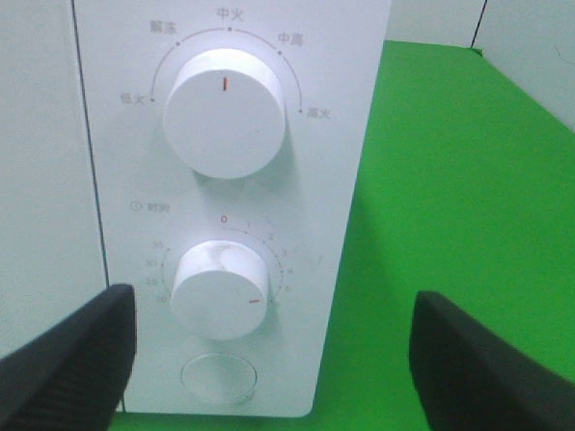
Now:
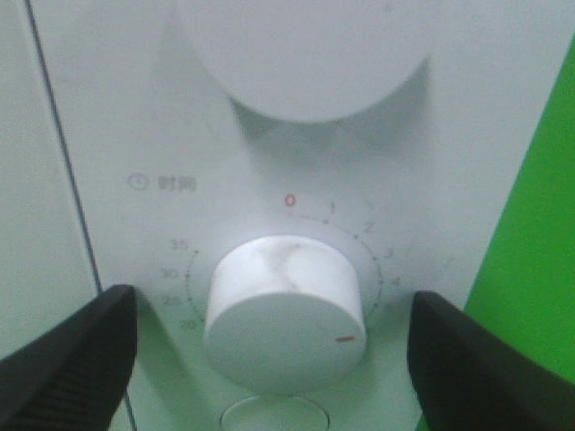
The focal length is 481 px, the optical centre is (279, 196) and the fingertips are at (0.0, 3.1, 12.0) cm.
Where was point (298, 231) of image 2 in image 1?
[229, 238]
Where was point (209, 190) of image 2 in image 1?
[177, 211]
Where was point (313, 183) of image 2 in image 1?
[236, 209]
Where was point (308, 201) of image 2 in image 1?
[234, 219]
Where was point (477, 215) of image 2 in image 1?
[332, 230]
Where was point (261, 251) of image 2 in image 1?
[206, 248]
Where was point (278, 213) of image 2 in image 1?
[217, 226]
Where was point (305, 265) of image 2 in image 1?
[231, 257]
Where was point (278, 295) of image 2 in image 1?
[213, 273]
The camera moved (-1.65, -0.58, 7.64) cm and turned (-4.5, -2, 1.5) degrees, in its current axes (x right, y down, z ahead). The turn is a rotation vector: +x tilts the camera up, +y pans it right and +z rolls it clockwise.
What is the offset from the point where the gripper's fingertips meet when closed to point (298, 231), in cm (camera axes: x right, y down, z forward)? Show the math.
Match in image 1: (229, 238)
Lens distortion: small
With the camera's turn undone = (229, 238) rotated by (4.5, 2, -1.5) degrees = (247, 201)
Parallax in x = 247 - 298 = -51 px
Pixels from centre = 247 - 279 = -32 px
Depth = (focal length * move right - pixels from centre * move ahead) / parallax = (481 * (-1.65) - (-32) * 7.64) / (-51) = (-793.65 - (-244.48)) / (-51) = -549.17 / (-51) = 10.8 cm
Right of the camera = (x - centre x) * depth / focal length = (298 - 279) * 10.8 / 481 = 0.4 cm
Down from the camera = (y - centre y) * depth / focal length = (231 - 196) * 10.8 / 481 = 0.8 cm
From the fingertips = (right, down, depth) - fingertips = (0.4, 0.8, 10.8) - (0.0, 3.1, 12.0) = (0.4, -2.3, -1.2) cm
Would closing now pinch that exact spot? no
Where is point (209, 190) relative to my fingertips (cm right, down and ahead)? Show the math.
Match in image 1: (177, 211)
Lens distortion: small
With the camera's turn undone = (177, 211) rotated by (4.5, 2, -1.5) degrees = (194, 176)
Parallax in x = 194 - 209 = -15 px
Pixels from centre = 194 - 279 = -85 px
Depth = (focal length * move right - pixels from centre * move ahead) / parallax = (481 * (-1.65) - (-85) * 7.64) / (-15) = (-793.65 - (-649.4)) / (-15) = -144.25 / (-15) = 9.6 cm
Right of the camera = (x - centre x) * depth / focal length = (209 - 279) * 9.6 / 481 = -1.4 cm
Down from the camera = (y - centre y) * depth / focal length = (190 - 196) * 9.6 / 481 = -0.1 cm
From the fingertips = (right, down, depth) - fingertips = (-1.4, -0.1, 9.6) - (0.0, 3.1, 12.0) = (-1.4, -3.2, -2.4) cm
Would closing now pinch that exact spot? no
